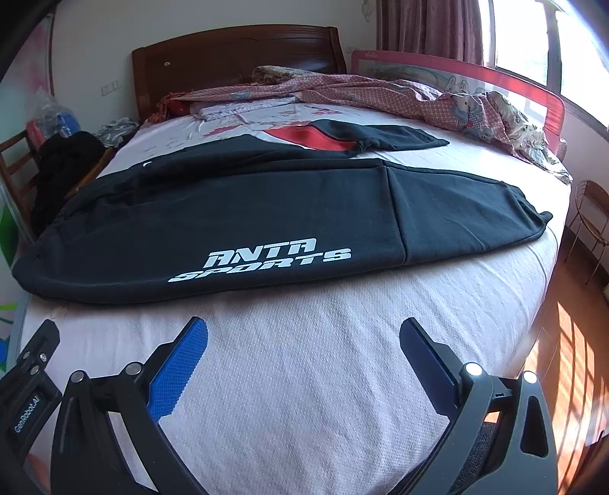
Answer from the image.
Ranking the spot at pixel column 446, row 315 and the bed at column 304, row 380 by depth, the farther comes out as the spot at pixel column 446, row 315.
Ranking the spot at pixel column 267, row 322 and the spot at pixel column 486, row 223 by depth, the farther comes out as the spot at pixel column 486, row 223.
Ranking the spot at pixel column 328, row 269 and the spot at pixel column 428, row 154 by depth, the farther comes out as the spot at pixel column 428, row 154.
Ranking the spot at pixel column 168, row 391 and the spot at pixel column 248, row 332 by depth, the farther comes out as the spot at pixel column 248, row 332.
